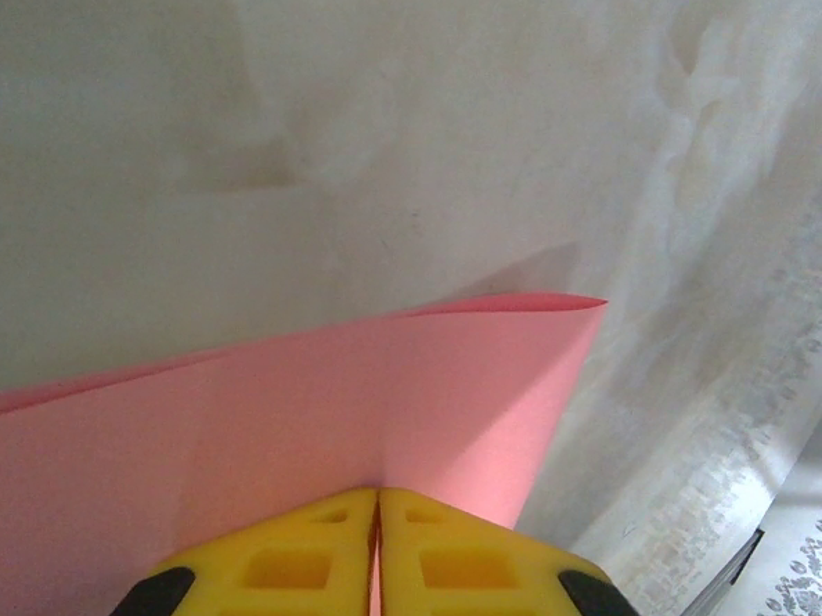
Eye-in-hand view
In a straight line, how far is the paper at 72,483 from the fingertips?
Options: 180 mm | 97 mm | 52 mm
52 mm
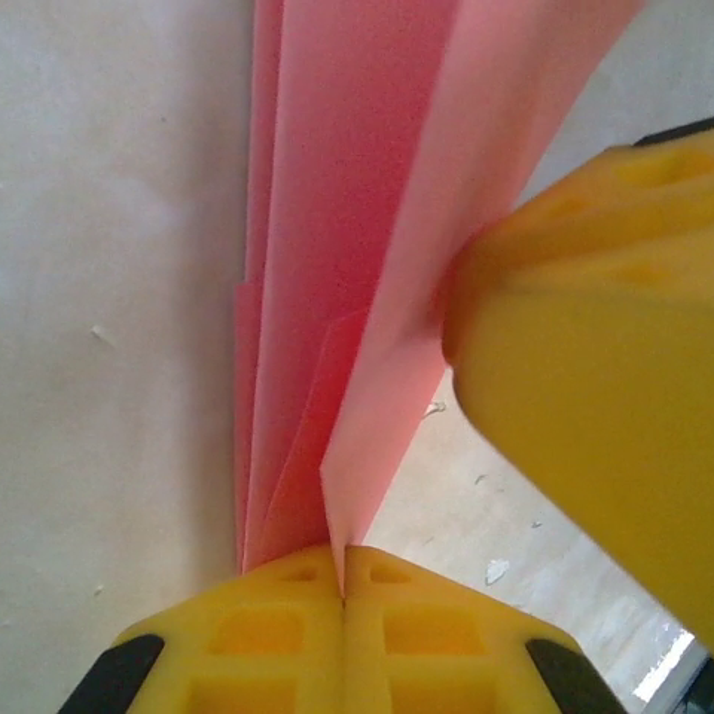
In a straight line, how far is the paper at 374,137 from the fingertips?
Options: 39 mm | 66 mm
66 mm
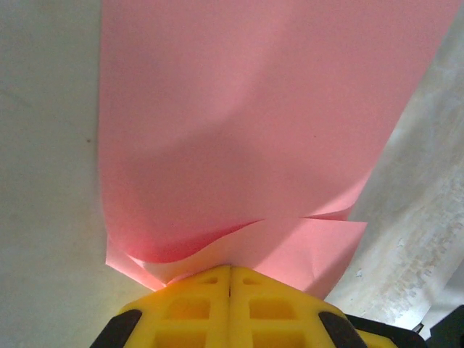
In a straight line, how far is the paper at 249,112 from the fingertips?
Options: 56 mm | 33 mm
56 mm
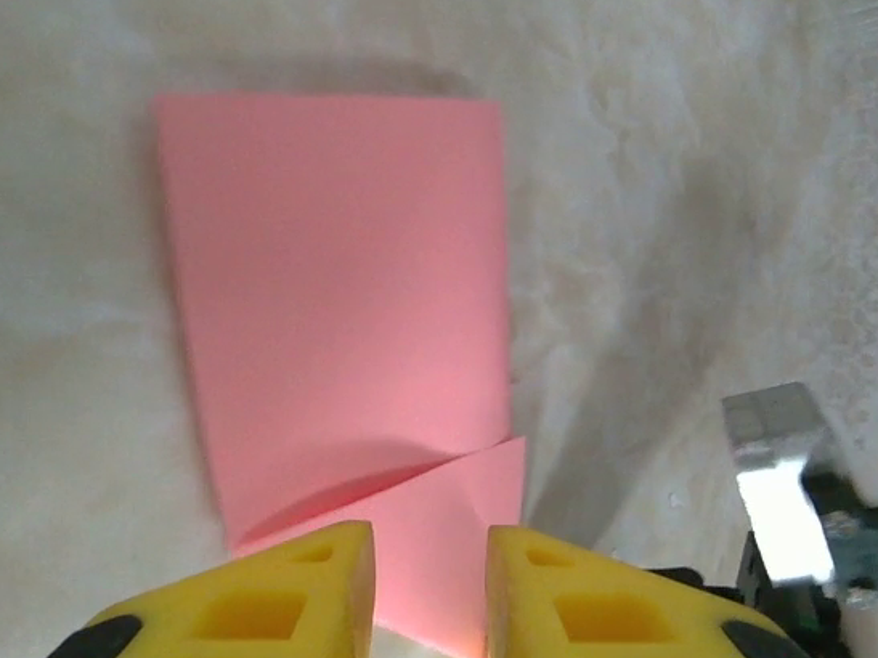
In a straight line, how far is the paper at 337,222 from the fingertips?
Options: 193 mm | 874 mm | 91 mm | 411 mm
91 mm
